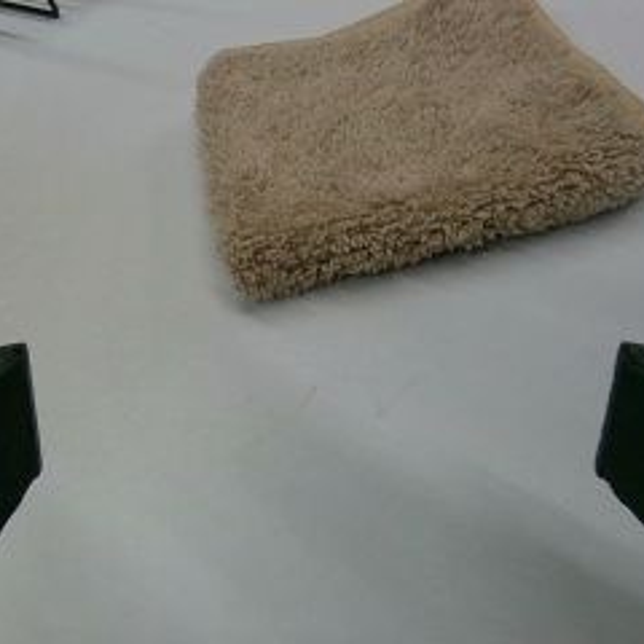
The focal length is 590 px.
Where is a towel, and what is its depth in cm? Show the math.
Location: (425, 143)
Opposite edges: (207, 185), (614, 79)
Apparent span = √((614 − 207)² + (185 − 79)²) = 421 px
Actual span ≈ 12.8 cm
Distance from the camera = focal length × actual span / apparent span = 590 × 12.8 / 421 = 17.9 cm
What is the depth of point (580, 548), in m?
0.11
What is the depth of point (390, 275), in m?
0.17
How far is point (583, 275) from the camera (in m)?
0.15
